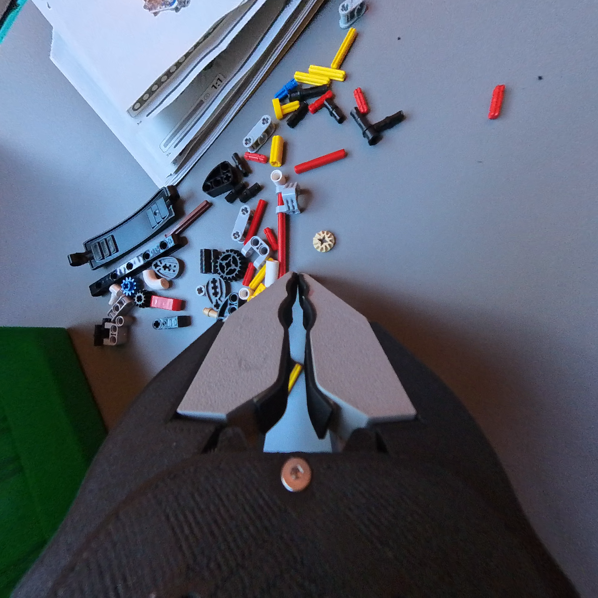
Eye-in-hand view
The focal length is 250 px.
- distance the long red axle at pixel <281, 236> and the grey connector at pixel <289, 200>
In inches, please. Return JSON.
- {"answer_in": 0.8}
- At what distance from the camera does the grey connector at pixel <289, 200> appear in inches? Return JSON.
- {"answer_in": 5.7}
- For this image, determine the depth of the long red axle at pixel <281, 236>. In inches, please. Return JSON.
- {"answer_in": 6.1}
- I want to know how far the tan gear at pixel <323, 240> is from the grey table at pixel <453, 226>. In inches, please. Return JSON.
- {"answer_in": 2.7}
